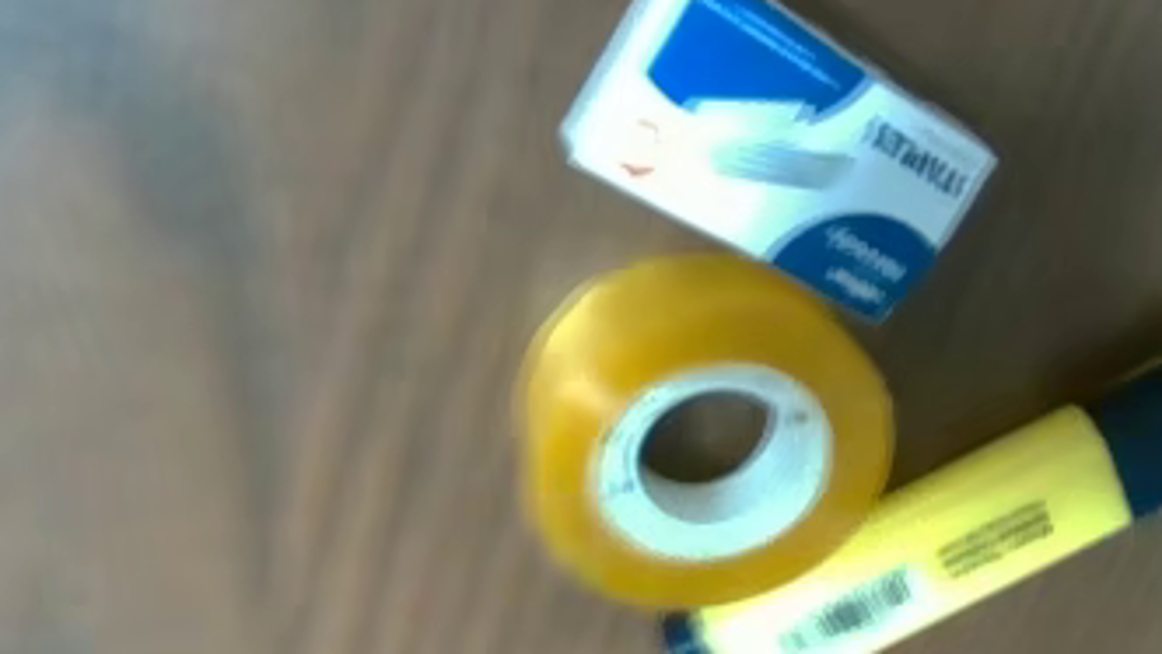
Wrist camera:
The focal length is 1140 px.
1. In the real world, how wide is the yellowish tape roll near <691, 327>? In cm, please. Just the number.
5.5
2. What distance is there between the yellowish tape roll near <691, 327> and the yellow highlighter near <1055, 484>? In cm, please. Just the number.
7.1
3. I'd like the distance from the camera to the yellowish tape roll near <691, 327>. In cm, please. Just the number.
16.1
